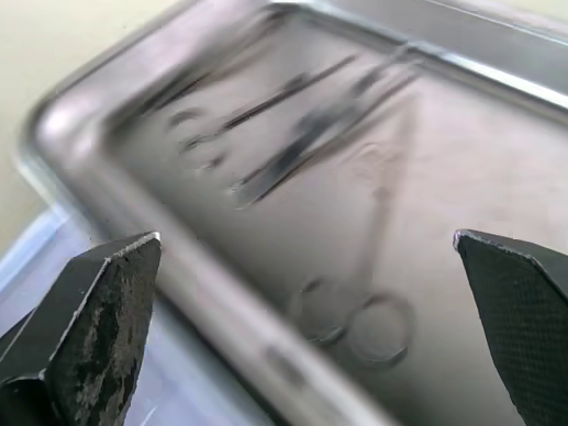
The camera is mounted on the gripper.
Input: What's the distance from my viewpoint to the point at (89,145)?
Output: 21.5 cm from the camera.
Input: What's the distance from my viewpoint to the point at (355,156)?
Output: 19.3 cm from the camera.
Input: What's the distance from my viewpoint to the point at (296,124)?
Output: 20.8 cm from the camera.
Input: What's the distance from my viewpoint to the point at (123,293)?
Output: 7.6 cm from the camera.
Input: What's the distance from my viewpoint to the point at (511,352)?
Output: 8.2 cm from the camera.
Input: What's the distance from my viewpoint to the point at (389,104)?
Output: 20.7 cm from the camera.
